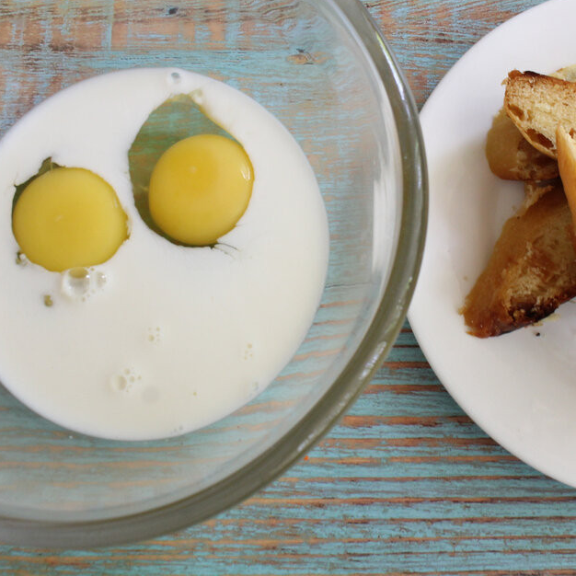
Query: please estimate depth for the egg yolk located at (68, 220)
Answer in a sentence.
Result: I'd estimate 34cm.
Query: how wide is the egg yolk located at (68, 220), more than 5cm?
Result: no
